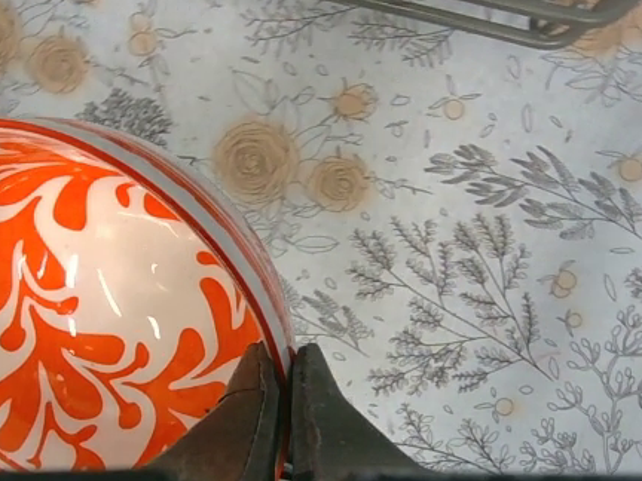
1. Estimate depth: the surface at [138, 190]. In inches, please. Round it. Spell it out.
Seven inches.
2. In this picture, how far from the camera is the surface at [266, 226]? In inches, please. Round it. Spell it out.
Twelve inches.
3. Which has the lower depth value, the surface at [190, 477] or the surface at [269, 95]?
The surface at [190, 477].
4. Give me the range from the camera to the surface at [82, 23]. In inches, please. Round it. Spell it out.
Twelve inches.
5. the depth at the surface at [413, 367]? In inches, please. Round it. Spell it out.
Thirteen inches.
6. Based on this photo, what's the distance between the surface at [339, 92] and the surface at [138, 190]? In inches, please. Round it. Spell it out.
Seven inches.
7. Tell me how far into the scene the surface at [339, 92] sits, measured from the camera. In inches, please. Round it. Spell it out.
Twelve inches.
8. What is the true 3D distance from the surface at [266, 226] to the surface at [413, 367]? In inches, please. Round it. Spell it out.
Four inches.
